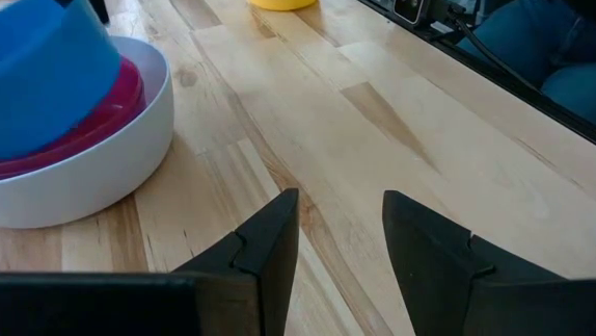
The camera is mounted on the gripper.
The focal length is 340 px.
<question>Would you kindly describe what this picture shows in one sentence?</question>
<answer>A black two-fingered gripper is open over a light wooden surface, with a stack of white, red-pink and blue bowl-like items on the left and a yellow object partly visible at the top.</answer>
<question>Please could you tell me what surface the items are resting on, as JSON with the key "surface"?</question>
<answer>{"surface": "light wooden tabletop"}</answer>
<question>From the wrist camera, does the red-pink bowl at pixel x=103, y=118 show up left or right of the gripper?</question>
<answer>left</answer>
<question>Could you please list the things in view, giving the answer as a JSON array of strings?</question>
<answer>["white bowl", "red-pink bowl", "blue bowl-like item", "yellow object", "black gripper fingers", "black cable", "wooden surface", "dark blue fabric"]</answer>
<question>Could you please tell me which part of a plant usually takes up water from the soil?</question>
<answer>The roots</answer>
